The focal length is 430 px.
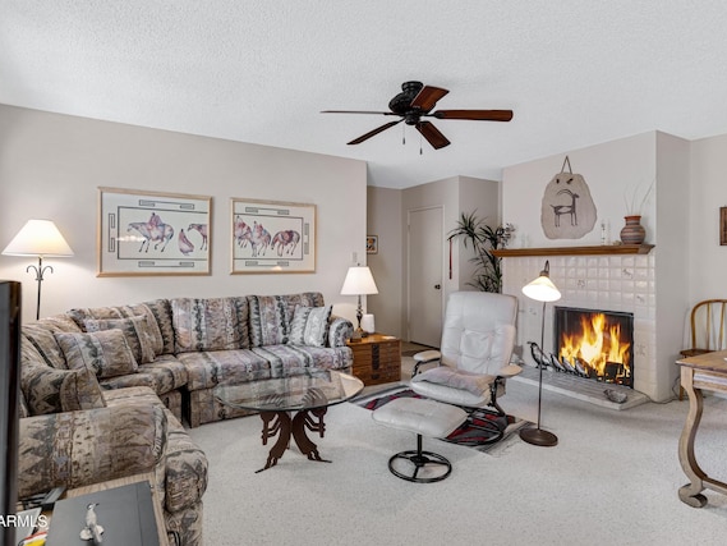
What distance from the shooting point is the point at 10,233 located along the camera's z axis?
11.5 feet

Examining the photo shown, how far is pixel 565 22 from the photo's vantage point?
224 cm

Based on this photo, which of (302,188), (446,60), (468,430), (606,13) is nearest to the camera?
(606,13)

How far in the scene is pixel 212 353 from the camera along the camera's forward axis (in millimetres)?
3889

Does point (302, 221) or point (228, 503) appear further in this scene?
point (302, 221)

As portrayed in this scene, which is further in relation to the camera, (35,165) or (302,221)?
(302,221)

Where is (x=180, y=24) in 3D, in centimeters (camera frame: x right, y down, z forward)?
(-97, -132, 231)

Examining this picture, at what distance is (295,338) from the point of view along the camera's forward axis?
170 inches

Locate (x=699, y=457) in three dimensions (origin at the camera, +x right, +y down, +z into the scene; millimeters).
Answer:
(2253, 1234, 2898)

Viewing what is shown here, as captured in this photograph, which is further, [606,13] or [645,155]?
[645,155]

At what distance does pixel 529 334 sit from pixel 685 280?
1637 millimetres

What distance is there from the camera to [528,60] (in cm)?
265

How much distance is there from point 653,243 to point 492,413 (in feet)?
7.22

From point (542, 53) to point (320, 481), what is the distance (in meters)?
2.86

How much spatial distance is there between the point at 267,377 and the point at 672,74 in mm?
3677

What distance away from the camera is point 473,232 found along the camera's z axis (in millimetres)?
6145

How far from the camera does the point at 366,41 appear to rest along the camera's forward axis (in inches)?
96.1

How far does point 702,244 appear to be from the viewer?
14.1 ft

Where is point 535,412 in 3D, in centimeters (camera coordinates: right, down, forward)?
(152, 122, 381)

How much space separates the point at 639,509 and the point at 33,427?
2768mm

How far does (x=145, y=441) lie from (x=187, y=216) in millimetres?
3150

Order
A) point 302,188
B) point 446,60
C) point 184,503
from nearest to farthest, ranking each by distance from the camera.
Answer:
point 184,503
point 446,60
point 302,188

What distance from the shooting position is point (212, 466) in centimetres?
277
